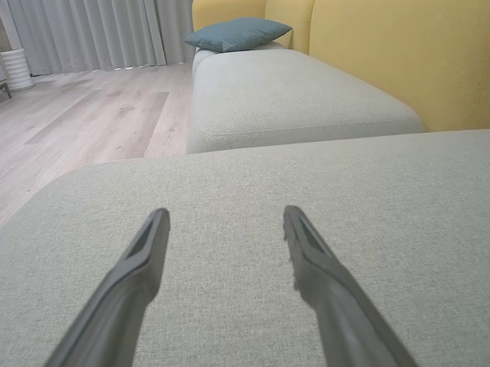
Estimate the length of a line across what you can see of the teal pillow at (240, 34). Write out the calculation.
True size ≈ 64.2 cm
Edge pixels: (185, 42), (290, 27)
Size in the image = sqrt((290 - 185)^2 + (42 - 27)^2) = 106 px
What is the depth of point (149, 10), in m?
3.22
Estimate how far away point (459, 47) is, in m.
0.59
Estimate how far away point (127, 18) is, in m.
3.25
